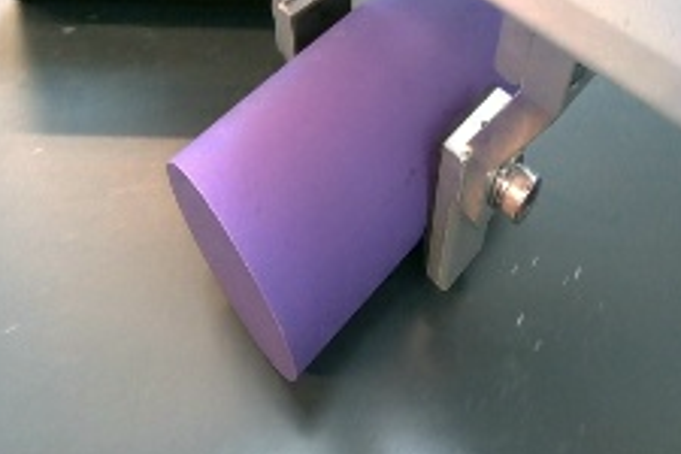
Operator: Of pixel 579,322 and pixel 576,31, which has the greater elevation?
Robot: pixel 576,31
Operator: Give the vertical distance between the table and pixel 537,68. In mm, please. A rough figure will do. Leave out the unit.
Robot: 54
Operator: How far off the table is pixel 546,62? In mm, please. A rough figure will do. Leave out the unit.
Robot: 56
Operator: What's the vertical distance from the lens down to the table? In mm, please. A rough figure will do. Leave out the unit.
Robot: 128
